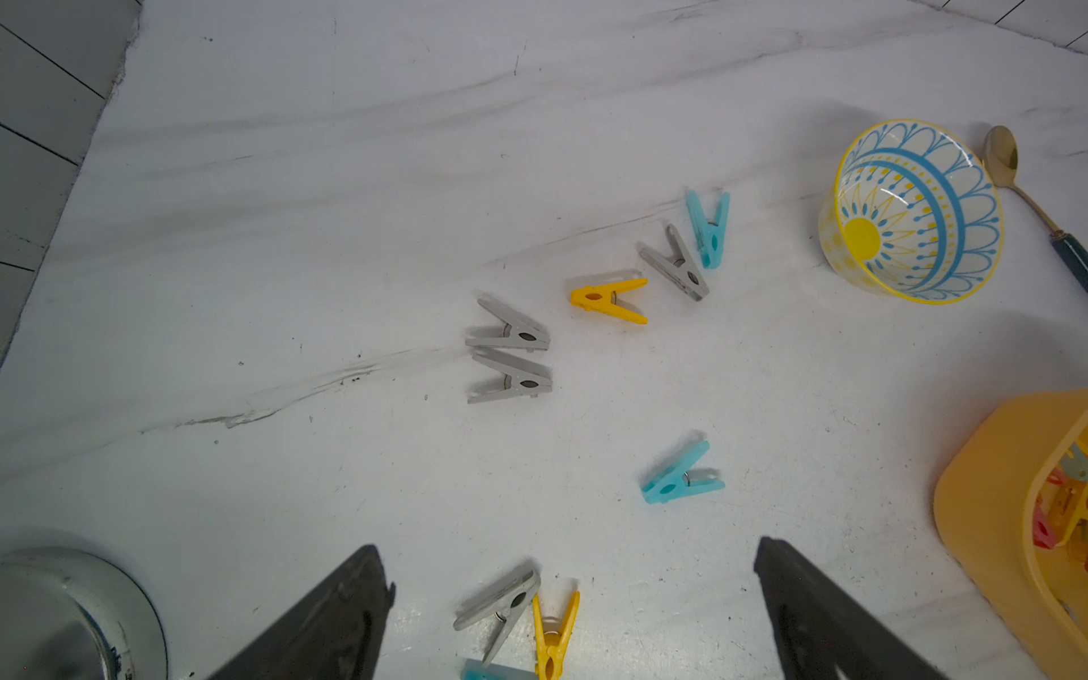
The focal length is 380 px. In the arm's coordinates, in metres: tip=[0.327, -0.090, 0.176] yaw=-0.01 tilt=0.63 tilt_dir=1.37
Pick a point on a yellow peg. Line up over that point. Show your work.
Yellow peg: pixel (549, 641)
Going straight down, the gripper lands at: (526, 458)
Gap right in the picture ≈ 0.015 m
Gap up in the picture ≈ -0.101 m
Picture right, in the arm's axes = (cos(yaw), sin(yaw)) = (cos(-0.01), sin(-0.01)) = (1.000, -0.010)
Picture up, in the arm's axes = (-sin(yaw), cos(yaw)) = (0.010, 1.000)
Move = gap right × picture right + gap up × picture up = 0.015 × (1.000, -0.010) + (-0.101) × (0.010, 1.000) = (0.014, -0.101) m
Goal = tip + move = (0.327, -0.090) + (0.014, -0.101) = (0.341, -0.191) m
Distance to move = √(0.014² + (-0.101)²) = 0.102 m
Lined up to begin with (within 0.02 m)? 0.102 ≥ 0.02, so no
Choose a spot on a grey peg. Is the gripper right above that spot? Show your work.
Grey peg: pixel (678, 267)
Going straight down, the gripper lands at: (526, 458)
Gap right in the picture ≈ 0.109 m
Gap up in the picture ≈ 0.125 m
Picture right, in the arm's axes = (cos(yaw), sin(yaw)) = (cos(-0.01), sin(-0.01)) = (1.000, -0.010)
Picture up, in the arm's axes = (-sin(yaw), cos(yaw)) = (0.010, 1.000)
Move = gap right × picture right + gap up × picture up = 0.109 × (1.000, -0.010) + 0.125 × (0.010, 1.000) = (0.110, 0.124) m
Goal = tip + move = (0.327, -0.090) + (0.110, 0.124) = (0.437, 0.034) m
Distance to move = √(0.110² + 0.124²) = 0.166 m
Lined up (within 0.02 m)? 0.166 ≥ 0.02, so no
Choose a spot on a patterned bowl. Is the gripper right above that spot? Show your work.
Patterned bowl: pixel (912, 208)
Going straight down, the gripper lands at: (526, 458)
Gap right in the picture ≈ 0.290 m
Gap up in the picture ≈ 0.172 m
Picture right, in the arm's axes = (cos(yaw), sin(yaw)) = (cos(-0.01), sin(-0.01)) = (1.000, -0.010)
Picture up, in the arm's axes = (-sin(yaw), cos(yaw)) = (0.010, 1.000)
Move = gap right × picture right + gap up × picture up = 0.290 × (1.000, -0.010) + 0.172 × (0.010, 1.000) = (0.292, 0.169) m
Goal = tip + move = (0.327, -0.090) + (0.292, 0.169) = (0.619, 0.079) m
Distance to move = √(0.292² + 0.169²) = 0.337 m
Lined up (within 0.02 m)? 0.337 ≥ 0.02, so no
